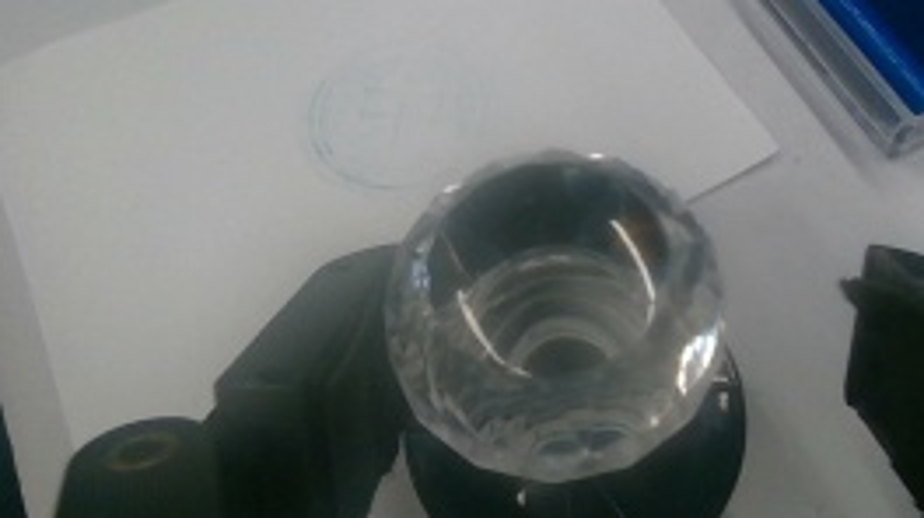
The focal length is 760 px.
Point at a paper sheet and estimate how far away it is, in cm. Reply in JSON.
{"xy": [232, 138], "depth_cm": 16.3}
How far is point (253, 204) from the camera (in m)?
0.157
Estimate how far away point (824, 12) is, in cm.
16.3
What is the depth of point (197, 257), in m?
0.152
